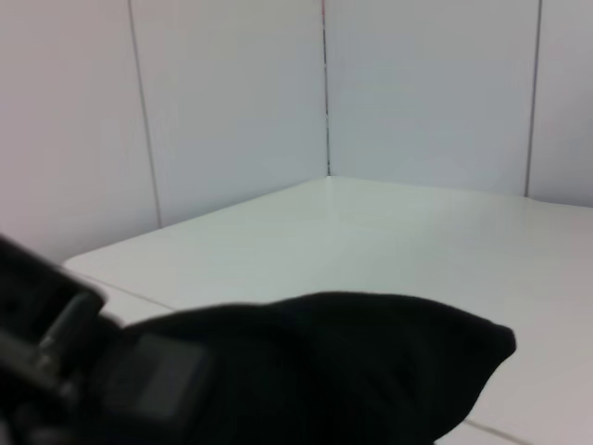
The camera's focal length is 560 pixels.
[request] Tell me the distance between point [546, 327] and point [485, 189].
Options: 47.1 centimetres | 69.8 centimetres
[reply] 47.1 centimetres
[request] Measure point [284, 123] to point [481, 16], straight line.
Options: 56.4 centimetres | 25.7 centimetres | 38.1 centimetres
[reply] 38.1 centimetres
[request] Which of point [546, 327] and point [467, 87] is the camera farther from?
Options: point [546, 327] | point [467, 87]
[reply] point [467, 87]
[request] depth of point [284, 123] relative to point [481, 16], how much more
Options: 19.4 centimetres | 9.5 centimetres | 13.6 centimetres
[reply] 19.4 centimetres
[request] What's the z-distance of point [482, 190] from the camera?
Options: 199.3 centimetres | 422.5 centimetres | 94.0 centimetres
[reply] 94.0 centimetres
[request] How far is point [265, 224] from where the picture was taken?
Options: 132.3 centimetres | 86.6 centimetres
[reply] 86.6 centimetres
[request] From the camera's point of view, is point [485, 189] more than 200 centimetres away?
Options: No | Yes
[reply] No
